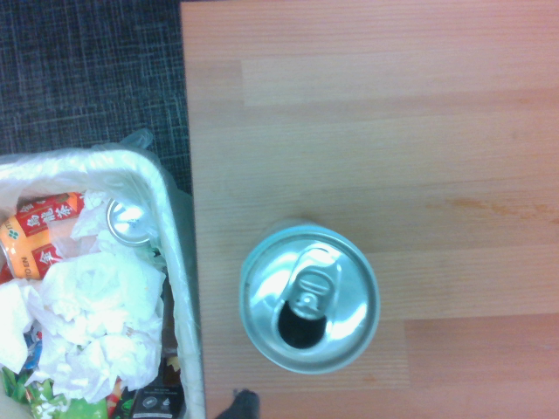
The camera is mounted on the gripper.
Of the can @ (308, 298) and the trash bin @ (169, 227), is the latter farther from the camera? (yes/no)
Yes

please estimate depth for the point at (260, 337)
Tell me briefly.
Roughly 19.9 centimetres from the viewpoint.

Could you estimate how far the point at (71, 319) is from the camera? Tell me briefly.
The depth is 53.0 centimetres.

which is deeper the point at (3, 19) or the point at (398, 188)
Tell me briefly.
That would be the point at (3, 19).

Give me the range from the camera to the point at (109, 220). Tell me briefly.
The camera is 47.2 centimetres from the point at (109, 220).

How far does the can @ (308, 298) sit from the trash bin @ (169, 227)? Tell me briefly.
It's about 25.1 centimetres.

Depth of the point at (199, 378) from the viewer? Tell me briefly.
About 40.6 centimetres.

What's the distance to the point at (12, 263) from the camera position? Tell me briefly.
The depth is 53.4 centimetres.

